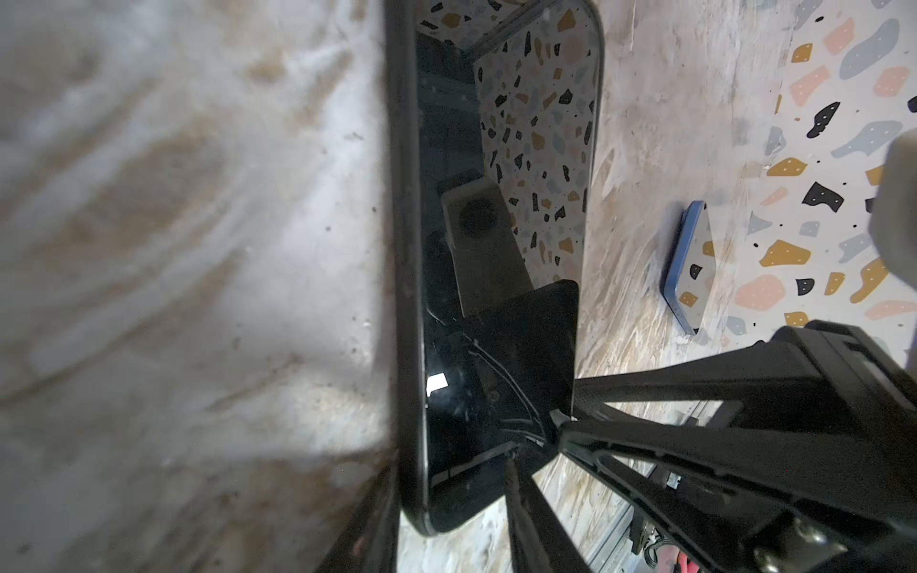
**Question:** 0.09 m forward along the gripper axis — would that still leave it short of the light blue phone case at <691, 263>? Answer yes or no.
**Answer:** Yes.

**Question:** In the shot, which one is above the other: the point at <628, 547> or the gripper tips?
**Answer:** The gripper tips.

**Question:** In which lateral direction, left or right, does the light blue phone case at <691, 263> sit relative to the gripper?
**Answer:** right

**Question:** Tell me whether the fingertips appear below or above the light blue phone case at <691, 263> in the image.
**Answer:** Below.

